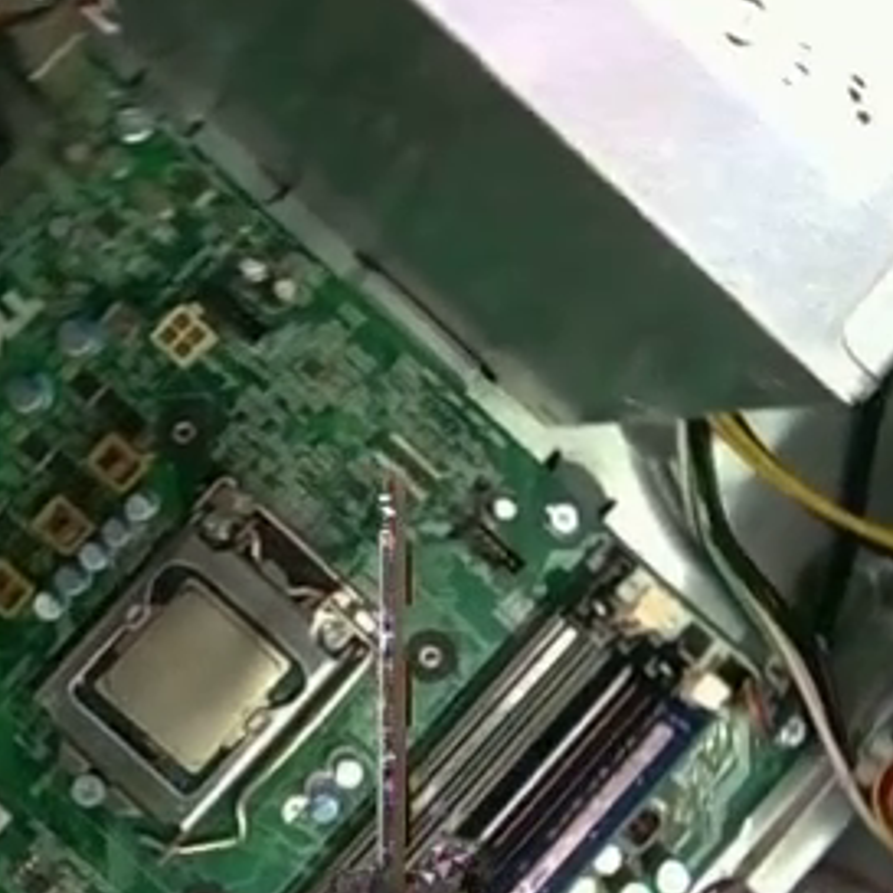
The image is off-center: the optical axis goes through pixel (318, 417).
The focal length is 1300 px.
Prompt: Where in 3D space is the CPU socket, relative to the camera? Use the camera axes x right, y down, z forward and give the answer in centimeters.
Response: (-1.9, 5.0, 28.6)

